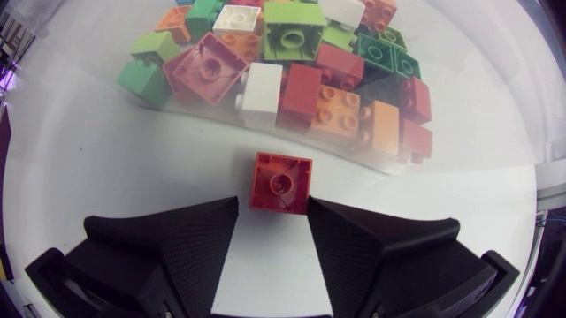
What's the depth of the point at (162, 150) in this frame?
5.1 inches.
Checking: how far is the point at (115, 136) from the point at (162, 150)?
2.1 inches.
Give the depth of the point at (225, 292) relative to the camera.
4.3 inches.
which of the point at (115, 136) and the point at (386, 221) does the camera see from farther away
The point at (115, 136).
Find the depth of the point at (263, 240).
4.8 inches.
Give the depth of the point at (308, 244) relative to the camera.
4.8 inches.
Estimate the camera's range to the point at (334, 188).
5.2 inches.
